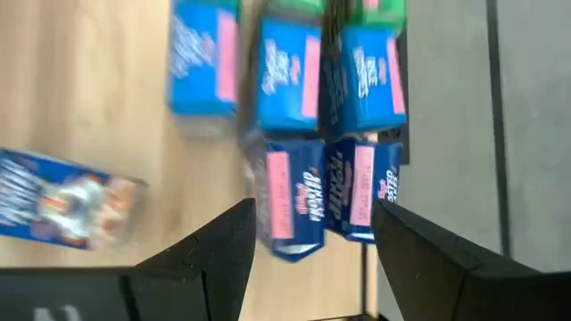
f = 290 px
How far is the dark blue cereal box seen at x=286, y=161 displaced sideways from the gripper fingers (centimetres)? 1.2 centimetres left
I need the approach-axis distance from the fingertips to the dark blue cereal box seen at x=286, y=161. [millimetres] Approximately 81 millimetres
